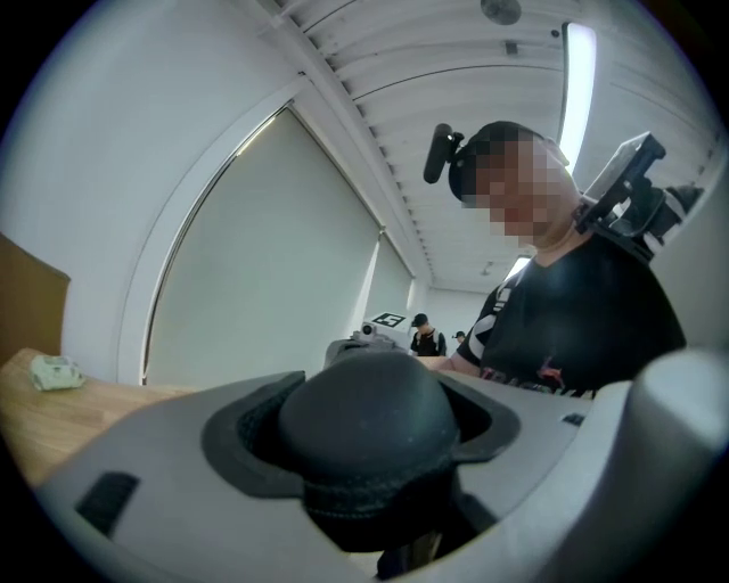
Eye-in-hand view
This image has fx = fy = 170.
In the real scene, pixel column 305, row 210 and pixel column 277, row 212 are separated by 24.0 cm, point to point.
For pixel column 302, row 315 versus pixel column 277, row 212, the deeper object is pixel column 302, row 315.
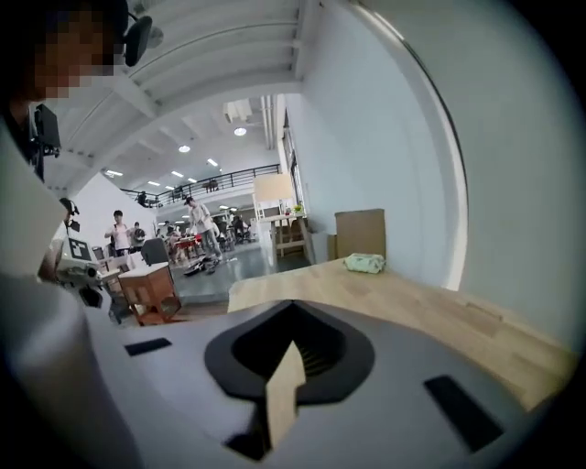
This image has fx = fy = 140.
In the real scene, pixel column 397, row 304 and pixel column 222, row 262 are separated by 315.1 cm, point to point.
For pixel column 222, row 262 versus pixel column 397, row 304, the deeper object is pixel column 222, row 262.
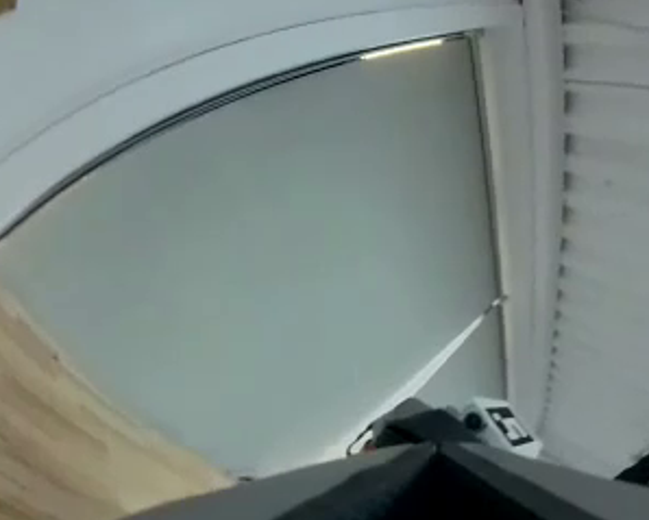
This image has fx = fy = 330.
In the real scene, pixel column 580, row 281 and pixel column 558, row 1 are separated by 167.9 cm, point to point.
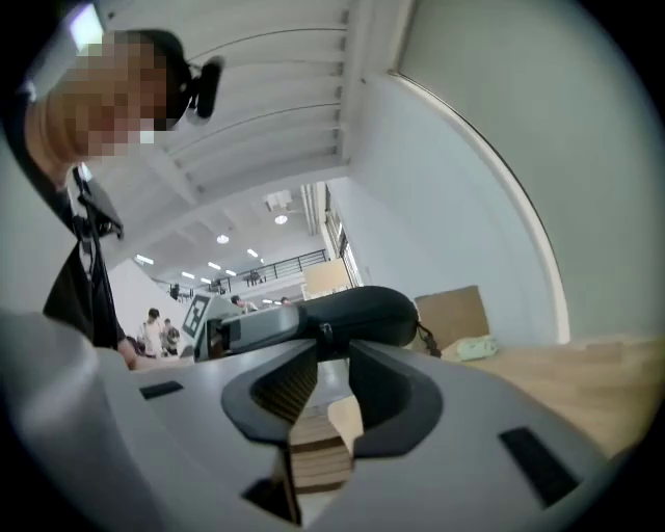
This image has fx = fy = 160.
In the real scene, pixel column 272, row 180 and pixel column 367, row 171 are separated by 104.4 cm, point to point.
